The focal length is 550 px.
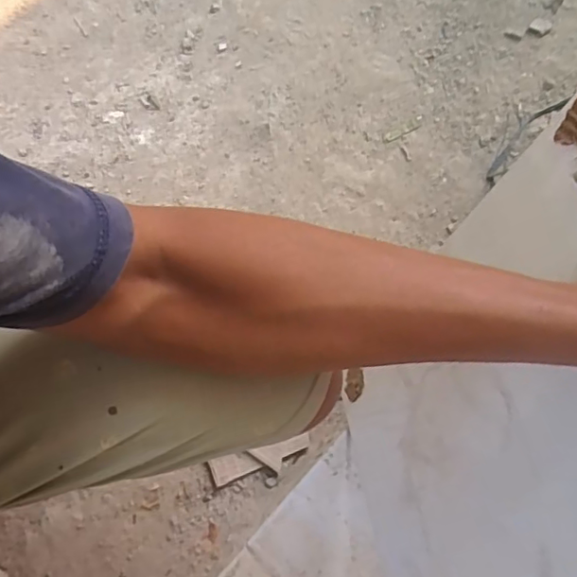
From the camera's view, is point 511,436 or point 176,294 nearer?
point 176,294

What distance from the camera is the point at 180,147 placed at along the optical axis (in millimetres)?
748

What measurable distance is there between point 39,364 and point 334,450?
36.9 cm

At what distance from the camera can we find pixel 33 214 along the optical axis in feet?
0.649

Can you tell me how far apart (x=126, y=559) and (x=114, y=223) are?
1.646 ft

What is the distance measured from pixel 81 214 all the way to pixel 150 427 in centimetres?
15.1

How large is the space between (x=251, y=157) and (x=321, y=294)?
527 millimetres

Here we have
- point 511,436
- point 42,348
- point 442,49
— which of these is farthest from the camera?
point 442,49

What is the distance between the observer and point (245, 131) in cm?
76.1

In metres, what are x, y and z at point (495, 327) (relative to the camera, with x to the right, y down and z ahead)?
(0.098, 0.018, 0.268)

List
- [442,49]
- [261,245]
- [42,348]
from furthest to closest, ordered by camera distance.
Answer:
[442,49] > [42,348] > [261,245]

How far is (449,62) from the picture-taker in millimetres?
835

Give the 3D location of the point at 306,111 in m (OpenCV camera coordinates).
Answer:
(0.027, -0.261, 0.788)

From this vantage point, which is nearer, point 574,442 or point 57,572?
point 574,442

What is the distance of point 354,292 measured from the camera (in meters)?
0.265

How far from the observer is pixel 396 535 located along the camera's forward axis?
1.652ft

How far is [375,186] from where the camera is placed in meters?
0.758

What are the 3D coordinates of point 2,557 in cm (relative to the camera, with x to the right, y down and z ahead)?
(-30.5, 28.4, 59.6)

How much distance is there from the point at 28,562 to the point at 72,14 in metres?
0.735

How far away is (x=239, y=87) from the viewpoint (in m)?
0.785

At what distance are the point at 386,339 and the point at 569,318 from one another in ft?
0.285

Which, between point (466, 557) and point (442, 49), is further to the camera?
point (442, 49)

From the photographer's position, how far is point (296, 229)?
273mm
